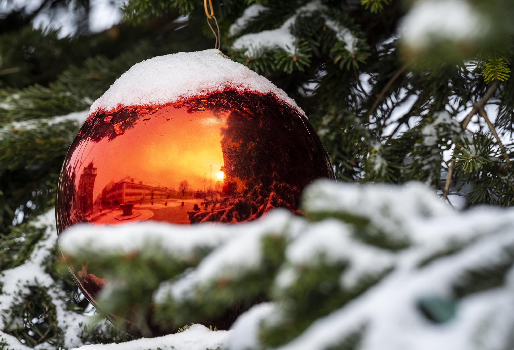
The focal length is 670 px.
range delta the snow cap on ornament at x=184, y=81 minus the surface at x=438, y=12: 176 mm
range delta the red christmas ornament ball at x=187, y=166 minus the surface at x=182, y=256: 126 mm
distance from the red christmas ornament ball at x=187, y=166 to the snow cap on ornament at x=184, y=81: 80 mm
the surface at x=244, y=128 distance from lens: 523 mm
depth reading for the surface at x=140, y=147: 511 mm
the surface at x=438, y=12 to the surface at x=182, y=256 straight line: 193 mm
